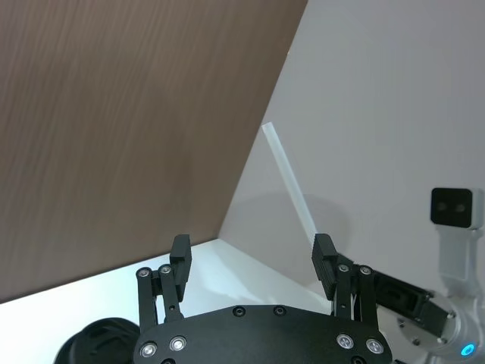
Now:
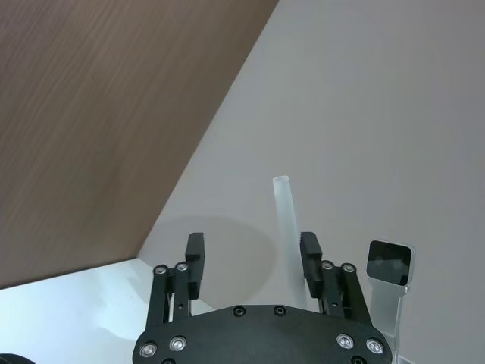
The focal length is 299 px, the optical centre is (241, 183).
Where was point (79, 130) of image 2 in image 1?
[148, 132]
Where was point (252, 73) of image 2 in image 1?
[305, 42]
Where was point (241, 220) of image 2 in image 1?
[311, 194]
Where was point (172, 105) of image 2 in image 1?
[227, 92]
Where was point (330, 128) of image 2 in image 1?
[397, 84]
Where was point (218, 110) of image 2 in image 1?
[275, 87]
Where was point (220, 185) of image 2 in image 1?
[285, 162]
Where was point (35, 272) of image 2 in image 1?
[134, 256]
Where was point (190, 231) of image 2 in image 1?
[263, 210]
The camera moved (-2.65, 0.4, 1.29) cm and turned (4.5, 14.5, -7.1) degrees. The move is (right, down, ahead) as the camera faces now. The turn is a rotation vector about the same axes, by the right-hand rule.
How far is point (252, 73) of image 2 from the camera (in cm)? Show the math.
Same point in image 1: (305, 42)
Lens distortion: small
Corrected for the turn = (305, 42) rotated by (-4.5, -14.5, 7.1) degrees = (242, 77)
Parallax in x = 242 - 252 = -10 px
Pixels from centre = 242 - 241 = 1 px
Depth = (focal length * move right - pixels from centre * move ahead) / parallax = (299 * (-2.65) - 1 * 1.29) / (-10) = (-792.35 - 1.29) / (-10) = -793.64 / (-10) = 79.4 cm
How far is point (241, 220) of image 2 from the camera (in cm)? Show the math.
Same point in image 1: (311, 194)
Lens distortion: small
Corrected for the turn = (311, 194) rotated by (-4.5, -14.5, 7.1) degrees = (231, 221)
Parallax in x = 231 - 241 = -10 px
Pixels from centre = 231 - 241 = -10 px
Depth = (focal length * move right - pixels from centre * move ahead) / parallax = (299 * (-2.65) - (-10) * 1.29) / (-10) = (-792.35 - (-12.9)) / (-10) = -779.45 / (-10) = 77.9 cm
